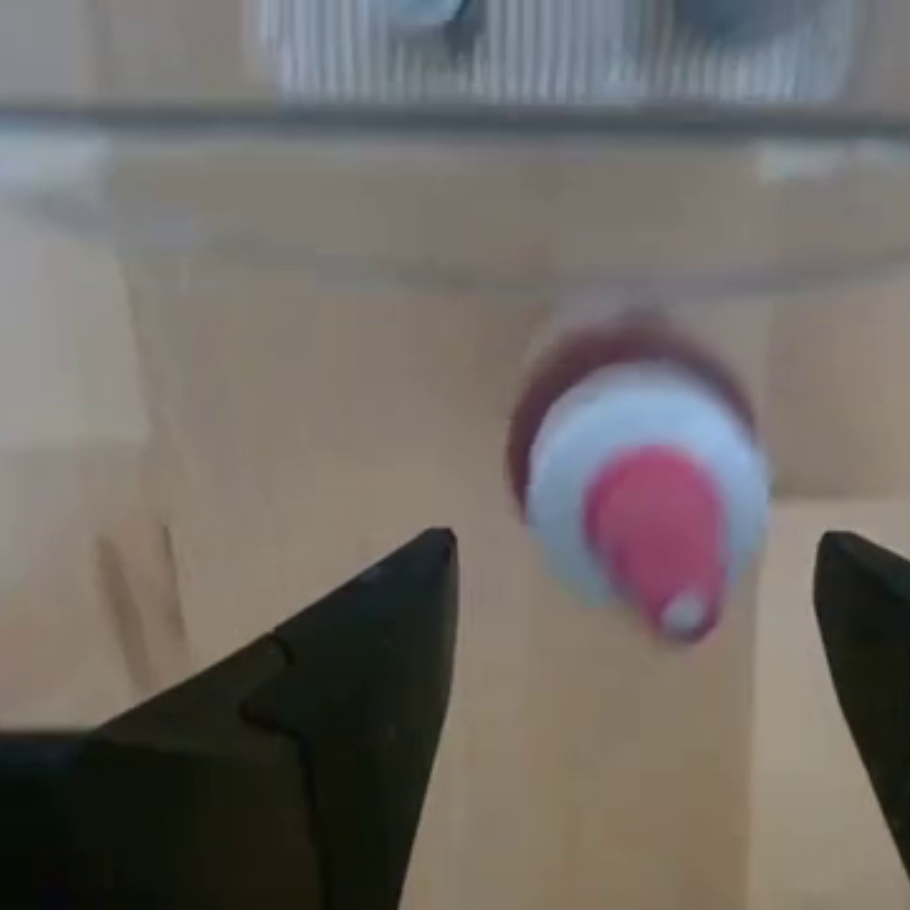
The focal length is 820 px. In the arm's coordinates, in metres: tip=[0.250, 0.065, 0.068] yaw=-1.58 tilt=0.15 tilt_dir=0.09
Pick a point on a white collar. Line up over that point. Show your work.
White collar: at (564, 481)
Spot straight below the gripper: (608, 462)
Error right in the image: about -0.010 m
Error up in the image: about 0.019 m (measured in the arm's xy plane; from this camera angle, the point appears below the landing spot)
Image right, in the arm's axes = (cos(yaw), sin(yaw)) = (cos(-1.58), sin(-1.58)) = (-0.009, -1.000)
Image up, in the arm's axes = (-sin(yaw), cos(yaw)) = (1.000, -0.009)
Move = error right * image right + error up * image up = -0.010 * (-0.009, -1.000) + 0.019 * (1.000, -0.009) = (0.019, 0.010) m
Goal = tip + move = (0.250, 0.065) + (0.019, 0.010) = (0.269, 0.075) m
Distance to move = sqrt(0.019^2 + 0.010^2) = 0.021 m
Lined up to begin with (within 0.02 m)? 0.021 >= 0.02, so no
